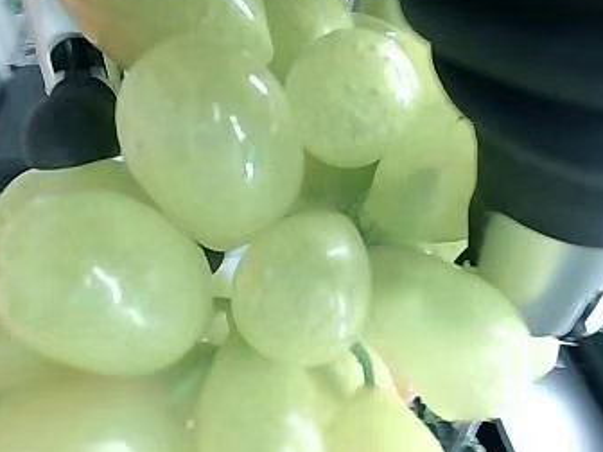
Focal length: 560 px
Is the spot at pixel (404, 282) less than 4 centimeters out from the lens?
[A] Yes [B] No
[B] No
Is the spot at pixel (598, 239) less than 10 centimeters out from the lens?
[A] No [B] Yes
[B] Yes
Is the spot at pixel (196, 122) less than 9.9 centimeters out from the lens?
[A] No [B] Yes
[B] Yes
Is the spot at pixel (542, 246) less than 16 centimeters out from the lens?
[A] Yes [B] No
[A] Yes
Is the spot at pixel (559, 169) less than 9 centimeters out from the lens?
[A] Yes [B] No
[A] Yes
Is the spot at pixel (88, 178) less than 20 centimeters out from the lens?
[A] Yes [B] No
[A] Yes
